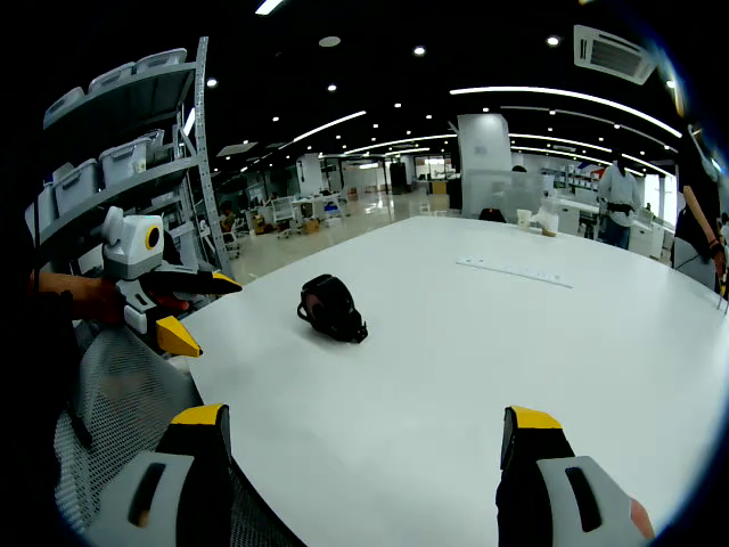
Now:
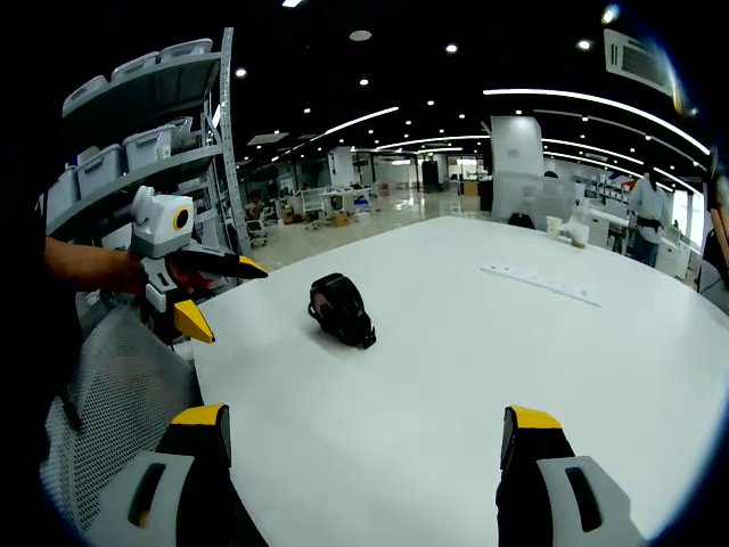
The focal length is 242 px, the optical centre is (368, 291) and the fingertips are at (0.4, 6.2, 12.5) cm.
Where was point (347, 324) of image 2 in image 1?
[339, 321]
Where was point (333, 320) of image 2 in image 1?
[325, 320]
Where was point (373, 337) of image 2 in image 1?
[365, 331]
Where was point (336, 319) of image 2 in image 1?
[328, 318]
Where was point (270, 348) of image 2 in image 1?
[263, 353]
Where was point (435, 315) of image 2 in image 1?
[420, 308]
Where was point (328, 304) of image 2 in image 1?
[320, 304]
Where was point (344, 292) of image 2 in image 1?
[335, 291]
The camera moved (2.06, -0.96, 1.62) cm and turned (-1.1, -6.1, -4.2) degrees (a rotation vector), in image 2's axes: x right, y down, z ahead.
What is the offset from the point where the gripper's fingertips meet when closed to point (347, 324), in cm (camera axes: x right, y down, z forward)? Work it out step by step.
In image 1: (339, 321)
Lens distortion: small
Without the rotation = (339, 321) rotated by (1.1, 6.1, 4.2) degrees = (363, 315)
Disparity in x = 363 - 347 = 16 px
Pixels from centre = 363 - 368 = -5 px
Depth = (focal length · move right - pixels from centre · move ahead) / disparity = (242 · 2.06 - (-5) · 1.62) / 16 = (498.52 - (-8.1)) / 16 = 506.62 / 16 = 31.7 cm
Right of the camera = (x - centre x) · depth / focal length = (347 - 368) · 31.7 / 242 = -2.8 cm
Down from the camera = (y - centre y) · depth / focal length = (324 - 291) · 31.7 / 242 = 4.3 cm
Offset = (right, down, depth) - fingertips = (-2.8, 4.3, 31.7) - (0.4, 6.2, 12.5) = (-3.2, -1.9, 19.2) cm
Would the fingertips close on that exact spot? no
